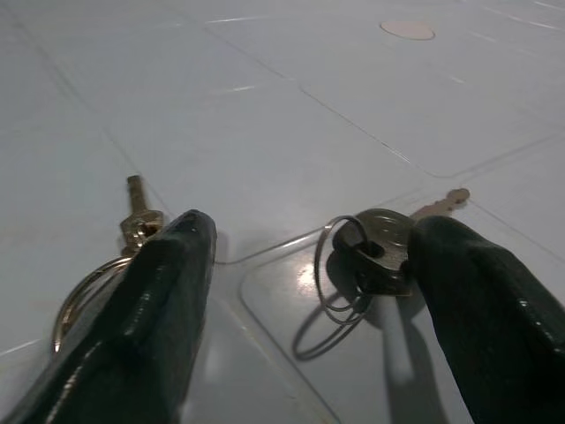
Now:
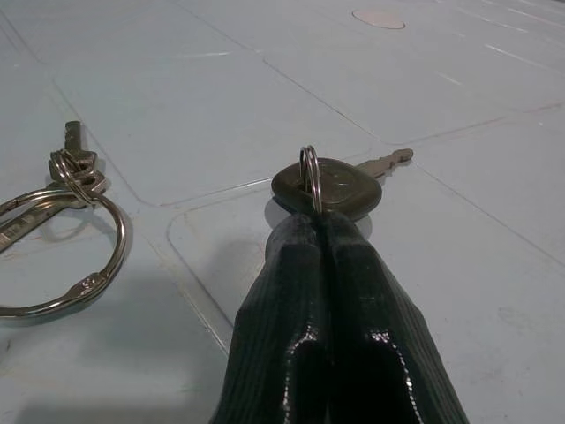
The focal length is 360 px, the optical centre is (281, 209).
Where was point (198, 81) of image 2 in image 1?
[241, 119]
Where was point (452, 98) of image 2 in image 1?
[492, 118]
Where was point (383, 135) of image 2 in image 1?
[430, 168]
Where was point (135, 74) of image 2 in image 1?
[181, 116]
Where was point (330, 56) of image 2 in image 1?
[365, 79]
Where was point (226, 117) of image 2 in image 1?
[275, 159]
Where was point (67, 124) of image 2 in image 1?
[129, 179]
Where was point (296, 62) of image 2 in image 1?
[332, 88]
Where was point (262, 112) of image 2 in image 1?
[308, 150]
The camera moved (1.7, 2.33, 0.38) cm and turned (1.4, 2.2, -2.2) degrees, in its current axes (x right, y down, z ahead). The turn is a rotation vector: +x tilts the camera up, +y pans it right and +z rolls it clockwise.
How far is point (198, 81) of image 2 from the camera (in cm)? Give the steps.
Same point in image 1: (241, 119)
Lens distortion: small
Corrected for the turn = (241, 119) rotated by (-1.4, -2.2, 2.2) degrees = (231, 126)
Parallax in y = 126 − 81 = 45 px
Pixels from centre = 126 − 209 = -83 px
Depth = (focal length × move down − pixels from centre × move ahead) ÷ parallax = (360 × 2.33 − (-83) × 0.38) ÷ 45 = (838.8 − (-31.54)) ÷ 45 = 870.34 ÷ 45 = 19.3 cm
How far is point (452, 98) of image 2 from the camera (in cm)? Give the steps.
Same point in image 1: (492, 118)
Lens distortion: small
Corrected for the turn = (492, 118) rotated by (-1.4, -2.2, 2.2) degrees = (476, 137)
Parallax in y = 137 − 98 = 39 px
Pixels from centre = 137 − 209 = -72 px
Depth = (focal length × move down − pixels from centre × move ahead) ÷ parallax = (360 × 2.33 − (-72) × 0.38) ÷ 39 = (838.8 − (-27.36)) ÷ 39 = 866.16 ÷ 39 = 22.2 cm
